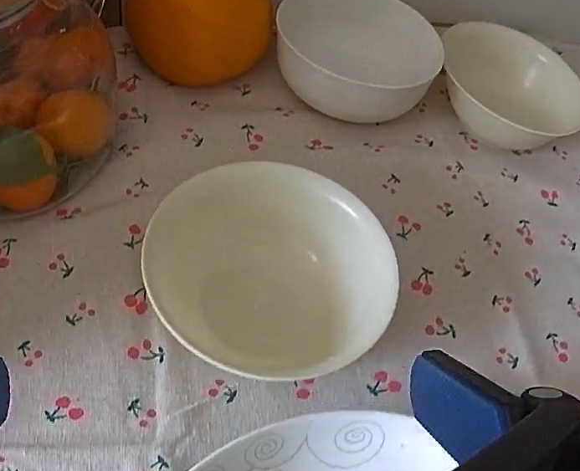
### What depth would a depth sensor at the camera report for point [281, 278]?
approximately 32.4 cm

### how far apart point [374, 263] and point [124, 391]
approximately 13.1 cm

### How far into the scene is point [295, 156], counting from the camera?
approximately 37.9 cm

### Could you check which is nearer to the camera, point [59, 337] or point [455, 241]?
point [59, 337]

